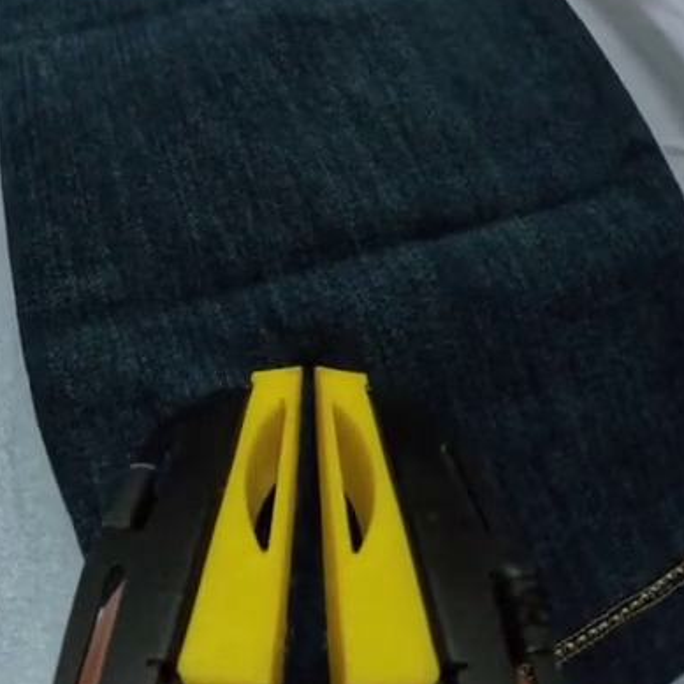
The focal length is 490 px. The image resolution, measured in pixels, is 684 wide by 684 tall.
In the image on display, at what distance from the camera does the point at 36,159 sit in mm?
223

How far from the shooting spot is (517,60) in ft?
0.93

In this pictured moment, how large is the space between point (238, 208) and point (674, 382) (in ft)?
0.84

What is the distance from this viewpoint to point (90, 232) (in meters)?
0.22

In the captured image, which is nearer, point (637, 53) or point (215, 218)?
point (215, 218)

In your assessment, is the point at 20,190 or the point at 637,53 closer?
the point at 20,190

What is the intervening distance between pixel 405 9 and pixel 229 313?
0.748 feet

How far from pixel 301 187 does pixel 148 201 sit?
0.07 m

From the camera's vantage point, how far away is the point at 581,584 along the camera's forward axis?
0.711 ft

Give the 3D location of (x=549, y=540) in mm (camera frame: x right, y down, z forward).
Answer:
(104, 96, 221)

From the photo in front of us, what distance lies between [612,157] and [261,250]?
223 millimetres

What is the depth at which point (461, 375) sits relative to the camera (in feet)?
0.76

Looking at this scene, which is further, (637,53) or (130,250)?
(637,53)

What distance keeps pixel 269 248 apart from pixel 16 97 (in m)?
0.18

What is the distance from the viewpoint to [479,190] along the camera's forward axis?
25.4cm

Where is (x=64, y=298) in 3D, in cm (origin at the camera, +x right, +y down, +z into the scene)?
(-12.9, -2.3, 20.8)

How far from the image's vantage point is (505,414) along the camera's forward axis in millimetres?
231

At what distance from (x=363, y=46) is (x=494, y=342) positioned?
0.19 m

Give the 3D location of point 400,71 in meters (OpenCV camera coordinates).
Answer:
(0.035, -0.157, 0.266)

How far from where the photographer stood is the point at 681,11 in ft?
1.18

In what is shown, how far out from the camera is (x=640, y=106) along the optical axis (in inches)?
12.14
